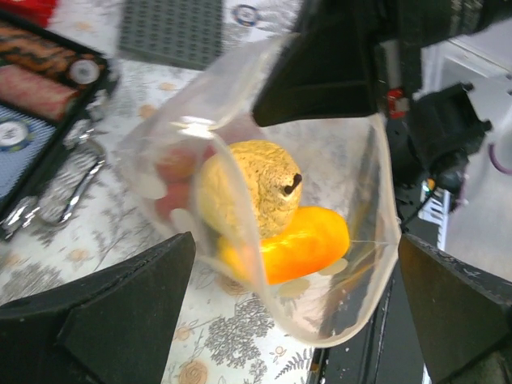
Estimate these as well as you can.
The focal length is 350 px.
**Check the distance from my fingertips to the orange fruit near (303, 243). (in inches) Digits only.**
4.5

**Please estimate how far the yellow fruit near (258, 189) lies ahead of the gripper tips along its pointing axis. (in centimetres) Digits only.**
6.1

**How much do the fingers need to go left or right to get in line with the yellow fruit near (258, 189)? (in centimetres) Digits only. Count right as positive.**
-2.3

